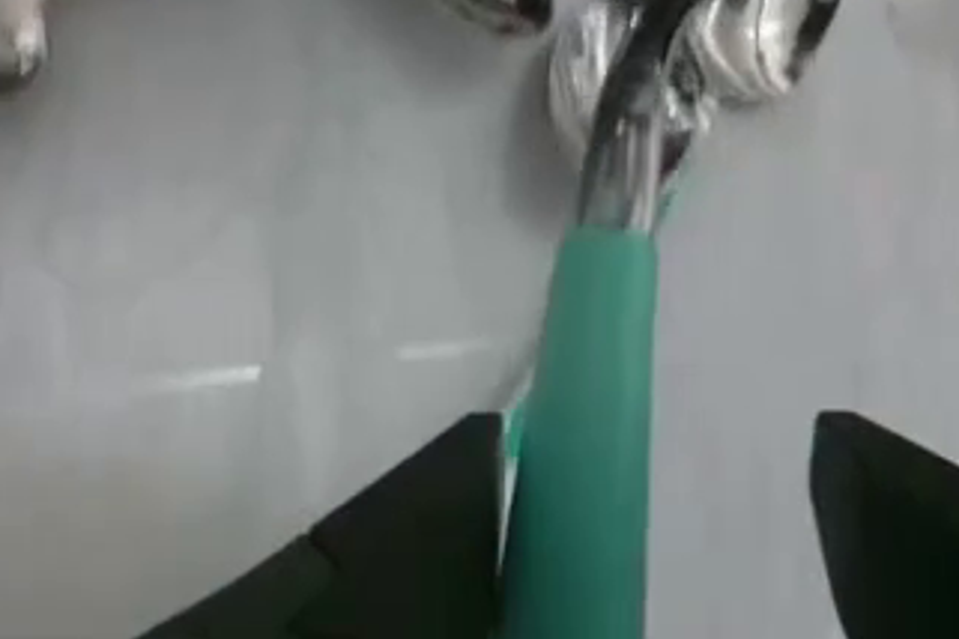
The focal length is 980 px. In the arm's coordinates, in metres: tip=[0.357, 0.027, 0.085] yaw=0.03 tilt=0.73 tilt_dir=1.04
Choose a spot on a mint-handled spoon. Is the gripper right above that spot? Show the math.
Mint-handled spoon: pixel (604, 309)
Going straight down, the gripper lands at: (412, 477)
Offset right in the image ≈ -0.011 m (measured in the arm's xy plane; from this camera angle, the point appears right of the landing spot)
Offset up in the image ≈ 0.012 m
Image right, in the arm's axes = (cos(yaw), sin(yaw)) = (cos(0.03), sin(0.03)) = (1.000, 0.030)
Image up, in the arm's axes = (-sin(yaw), cos(yaw)) = (-0.030, 1.000)
Move = offset right × image right + offset up × image up = -0.011 × (1.000, 0.030) + 0.012 × (-0.030, 1.000) = (-0.011, 0.012) m
Target = tip + move = (0.357, 0.027) + (-0.011, 0.012) = (0.346, 0.039) m
Distance to move = √((-0.011)² + 0.012²) = 0.016 m
Lined up (within 0.02 m)? 0.016 < 0.02, so yes
